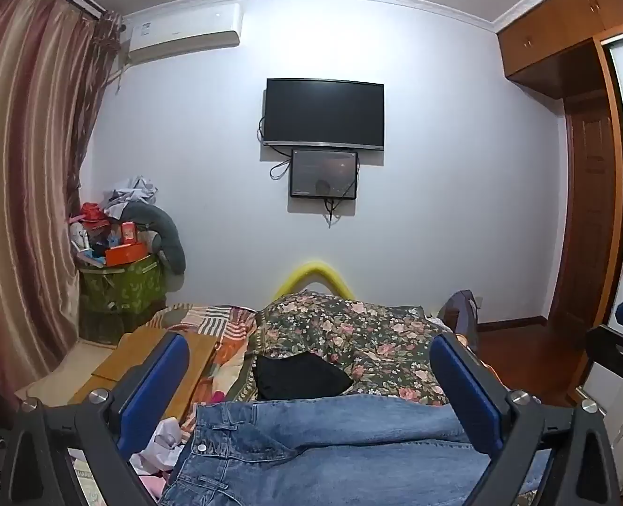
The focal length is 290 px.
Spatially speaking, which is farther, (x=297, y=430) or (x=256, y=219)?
(x=256, y=219)

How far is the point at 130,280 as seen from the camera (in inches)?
55.28

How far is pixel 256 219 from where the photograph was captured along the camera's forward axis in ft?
5.901

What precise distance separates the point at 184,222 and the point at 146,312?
0.637 metres

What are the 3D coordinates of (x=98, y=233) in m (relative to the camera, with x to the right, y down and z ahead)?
(-1.367, -0.123, 1.492)

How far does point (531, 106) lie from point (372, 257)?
6.190ft

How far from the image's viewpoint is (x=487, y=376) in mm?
81

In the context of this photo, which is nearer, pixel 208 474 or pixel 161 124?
pixel 208 474

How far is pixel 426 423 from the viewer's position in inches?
18.37

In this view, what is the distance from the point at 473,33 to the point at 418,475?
8.632ft

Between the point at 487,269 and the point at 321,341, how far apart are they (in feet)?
5.395

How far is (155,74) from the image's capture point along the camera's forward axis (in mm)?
1555

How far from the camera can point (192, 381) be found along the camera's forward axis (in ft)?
2.404

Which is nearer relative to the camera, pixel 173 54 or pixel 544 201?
pixel 173 54

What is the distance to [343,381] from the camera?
2.232ft

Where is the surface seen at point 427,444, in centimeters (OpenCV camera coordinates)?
(21.6, 35.5, 42.2)

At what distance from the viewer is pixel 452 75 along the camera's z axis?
1.597m

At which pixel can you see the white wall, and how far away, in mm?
[448, 185], 1772 mm
